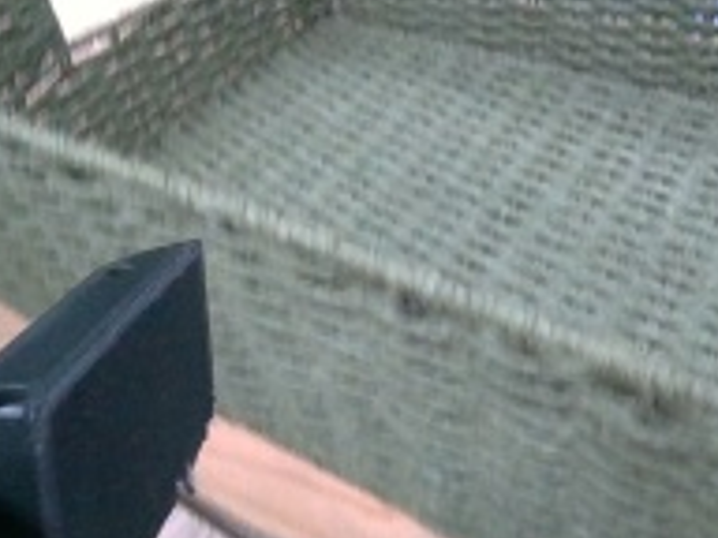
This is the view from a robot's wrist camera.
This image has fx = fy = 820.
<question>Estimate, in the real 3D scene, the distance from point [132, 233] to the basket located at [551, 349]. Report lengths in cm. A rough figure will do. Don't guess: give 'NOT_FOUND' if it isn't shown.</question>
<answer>about 13 cm</answer>
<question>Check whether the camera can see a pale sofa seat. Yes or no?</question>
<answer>no</answer>
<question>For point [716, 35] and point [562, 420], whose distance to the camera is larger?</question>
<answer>point [716, 35]</answer>
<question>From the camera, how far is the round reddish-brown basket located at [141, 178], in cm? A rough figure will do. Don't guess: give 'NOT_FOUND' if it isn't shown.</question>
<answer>NOT_FOUND</answer>
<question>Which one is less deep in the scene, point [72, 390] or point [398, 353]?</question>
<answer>point [72, 390]</answer>
